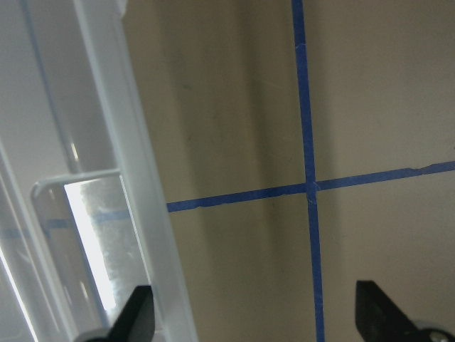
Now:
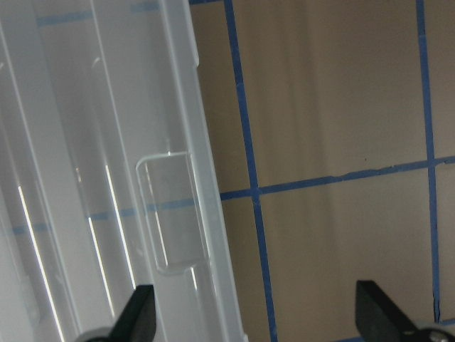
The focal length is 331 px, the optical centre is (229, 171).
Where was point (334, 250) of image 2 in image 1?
[402, 257]
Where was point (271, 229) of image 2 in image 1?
[327, 232]
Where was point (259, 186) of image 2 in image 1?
[317, 180]
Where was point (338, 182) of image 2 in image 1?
[417, 175]
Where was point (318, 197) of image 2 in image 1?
[389, 194]
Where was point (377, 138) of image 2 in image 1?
out of view
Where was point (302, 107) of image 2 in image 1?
[381, 79]
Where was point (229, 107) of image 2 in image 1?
[284, 77]
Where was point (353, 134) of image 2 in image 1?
[443, 115]
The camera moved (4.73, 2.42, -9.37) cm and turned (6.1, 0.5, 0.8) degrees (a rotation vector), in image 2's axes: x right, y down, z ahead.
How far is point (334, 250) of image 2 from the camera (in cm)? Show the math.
Match in image 1: (402, 257)
Lens distortion: small
Corrected for the turn = (402, 257) rotated by (-6.1, -0.5, -0.8) degrees = (406, 293)
Parallax in x = 406 - 334 = 72 px
Pixels from centre = 406 - 229 = 177 px
Depth = (focal length * move right - pixels from centre * move ahead) / parallax = (331 * 4.73 - 177 * (-9.37)) / 72 = (1565.63 - (-1658.49)) / 72 = 3224.12 / 72 = 44.8 cm
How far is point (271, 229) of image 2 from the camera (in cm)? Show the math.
Match in image 1: (327, 232)
Lens distortion: small
Corrected for the turn = (327, 232) rotated by (-6.1, -0.5, -0.8) degrees = (327, 268)
Parallax in x = 327 - 271 = 56 px
Pixels from centre = 327 - 229 = 98 px
Depth = (focal length * move right - pixels from centre * move ahead) / parallax = (331 * 4.73 - 98 * (-9.37)) / 56 = (1565.63 - (-918.26)) / 56 = 2483.89 / 56 = 44.4 cm
